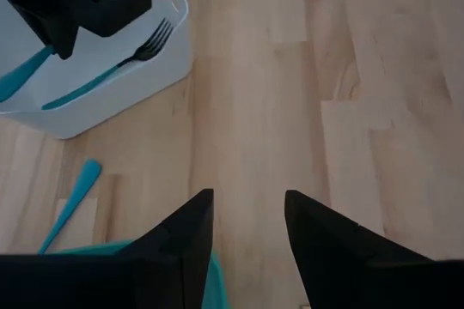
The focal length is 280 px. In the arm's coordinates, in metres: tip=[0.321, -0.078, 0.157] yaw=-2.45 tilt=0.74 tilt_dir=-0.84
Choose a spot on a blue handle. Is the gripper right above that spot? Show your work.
Blue handle: pixel (2, 88)
Spot straight below the gripper: (248, 244)
Offset right in the image ≈ -0.207 m
Offset up in the image ≈ 0.121 m
Image right, in the arm's axes = (cos(yaw), sin(yaw)) = (cos(-2.45), sin(-2.45)) = (-0.770, -0.638)
Image up, in the arm's axes = (-sin(yaw), cos(yaw)) = (0.638, -0.770)
Move = offset right · image right + offset up · image up = -0.207 · (-0.770, -0.638) + 0.121 · (0.638, -0.770) = (0.237, 0.039) m
Target = tip + move = (0.321, -0.078) + (0.237, 0.039) = (0.558, -0.039) m
Length of the move = √(0.237² + 0.039²) = 0.240 m
Lined up (within 0.02 m)? 0.240 ≥ 0.02, so no
